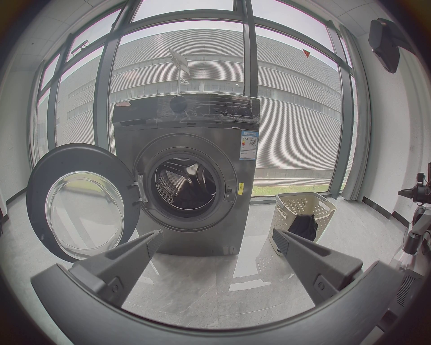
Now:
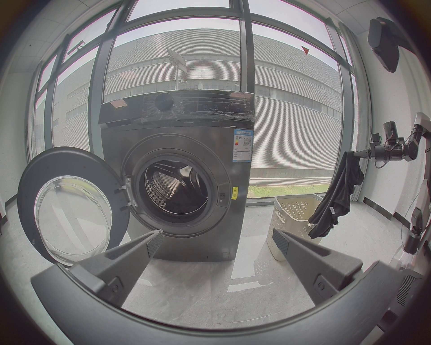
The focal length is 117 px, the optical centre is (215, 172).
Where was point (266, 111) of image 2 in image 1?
[267, 111]
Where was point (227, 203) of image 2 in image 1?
[234, 198]
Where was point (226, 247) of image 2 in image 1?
[231, 242]
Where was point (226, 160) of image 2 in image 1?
[234, 158]
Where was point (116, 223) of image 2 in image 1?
[128, 218]
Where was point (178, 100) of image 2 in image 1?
[192, 103]
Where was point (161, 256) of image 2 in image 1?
[167, 251]
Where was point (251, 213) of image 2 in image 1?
[253, 211]
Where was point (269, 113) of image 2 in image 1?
[271, 115]
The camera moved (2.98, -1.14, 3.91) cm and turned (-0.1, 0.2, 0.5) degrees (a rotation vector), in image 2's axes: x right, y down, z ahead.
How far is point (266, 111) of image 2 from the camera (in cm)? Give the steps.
Match in image 1: (267, 111)
Lens distortion: too large to triangulate
Depth ~ 91.8 cm
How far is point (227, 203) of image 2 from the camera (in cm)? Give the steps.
Match in image 1: (234, 198)
Lens distortion: small
Without the rotation = (234, 198) rotated by (0.1, -0.2, -0.5) degrees = (234, 198)
Disparity in x = 234 - 227 = 7 px, too small to triangulate
Depth ~ 45.4 cm
